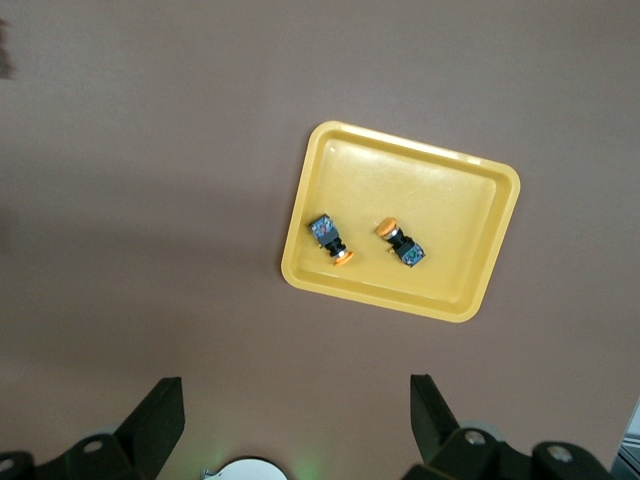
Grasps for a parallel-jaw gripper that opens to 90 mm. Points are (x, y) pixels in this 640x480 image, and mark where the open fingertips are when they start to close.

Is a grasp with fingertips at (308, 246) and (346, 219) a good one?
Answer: Yes

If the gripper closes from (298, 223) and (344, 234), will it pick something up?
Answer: No

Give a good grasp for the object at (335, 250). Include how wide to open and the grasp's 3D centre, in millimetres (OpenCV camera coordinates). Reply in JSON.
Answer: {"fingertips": [[317, 247], [345, 229]], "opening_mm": 54, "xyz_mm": [14, -5, 623]}

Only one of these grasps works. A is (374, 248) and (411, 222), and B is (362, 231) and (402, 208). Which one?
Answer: A

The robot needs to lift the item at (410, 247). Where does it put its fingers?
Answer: [[386, 252], [412, 230]]

